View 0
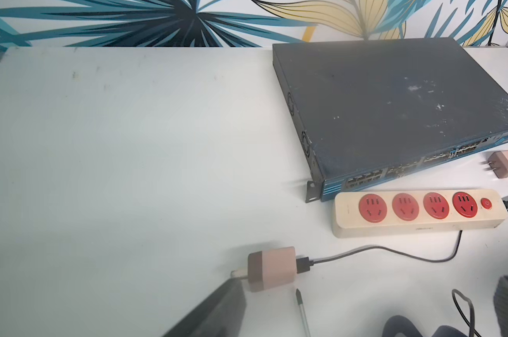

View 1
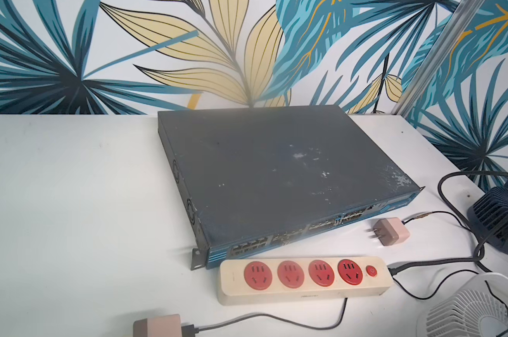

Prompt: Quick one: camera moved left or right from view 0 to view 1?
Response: right

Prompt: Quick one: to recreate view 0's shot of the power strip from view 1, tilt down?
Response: yes

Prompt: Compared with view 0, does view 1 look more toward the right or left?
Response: right

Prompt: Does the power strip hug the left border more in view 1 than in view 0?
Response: yes

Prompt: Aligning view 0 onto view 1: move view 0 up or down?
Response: down

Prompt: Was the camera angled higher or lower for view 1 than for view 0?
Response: higher

